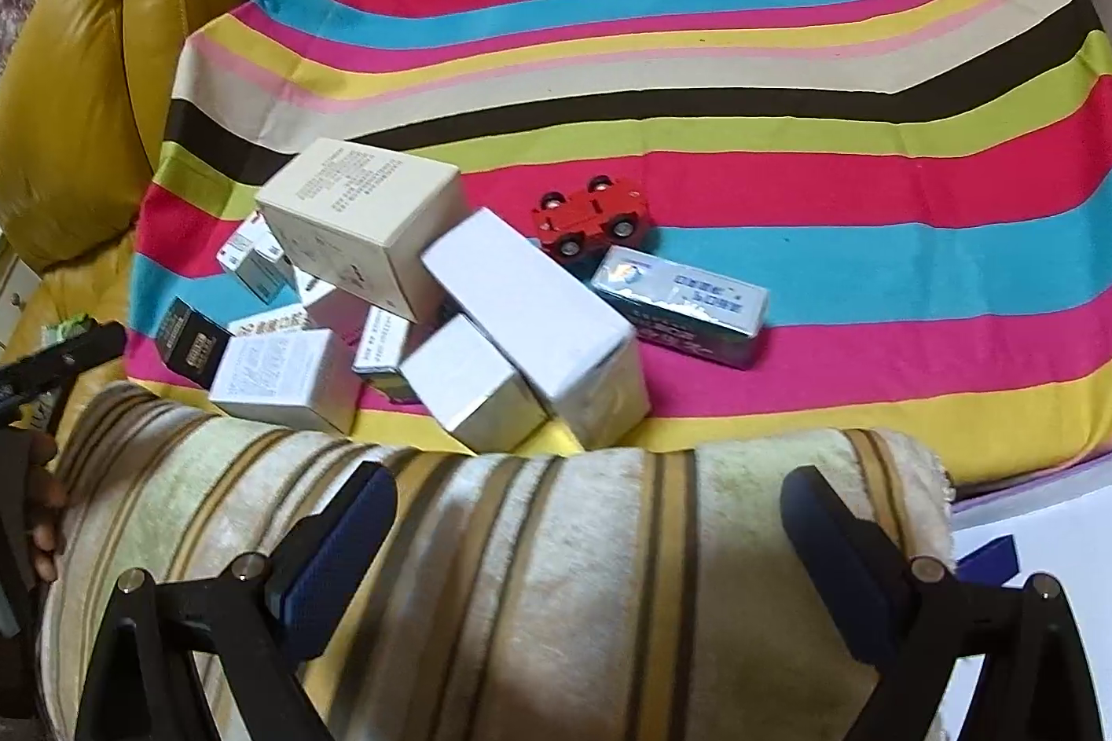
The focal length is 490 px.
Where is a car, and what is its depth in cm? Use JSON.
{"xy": [584, 222], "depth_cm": 22.1}
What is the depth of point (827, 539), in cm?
8.2
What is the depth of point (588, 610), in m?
0.101
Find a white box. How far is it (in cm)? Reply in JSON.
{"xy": [575, 350], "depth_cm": 14.3}
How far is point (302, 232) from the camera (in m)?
0.182
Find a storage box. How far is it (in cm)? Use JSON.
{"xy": [471, 389], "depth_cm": 16.5}
